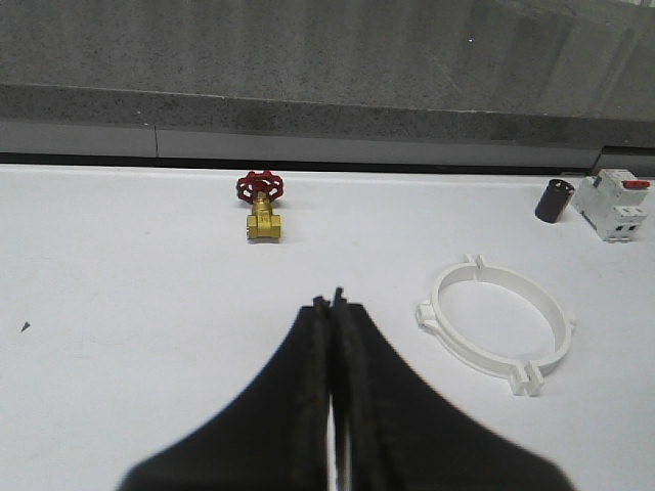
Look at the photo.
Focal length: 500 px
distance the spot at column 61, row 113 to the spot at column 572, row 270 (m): 0.574
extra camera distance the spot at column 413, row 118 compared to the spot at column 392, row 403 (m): 0.530
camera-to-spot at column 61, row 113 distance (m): 0.533
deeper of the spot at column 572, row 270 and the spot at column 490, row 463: spot at column 572, row 270
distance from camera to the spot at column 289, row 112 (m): 0.574
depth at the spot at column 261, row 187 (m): 0.544
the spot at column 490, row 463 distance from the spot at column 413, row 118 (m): 0.574
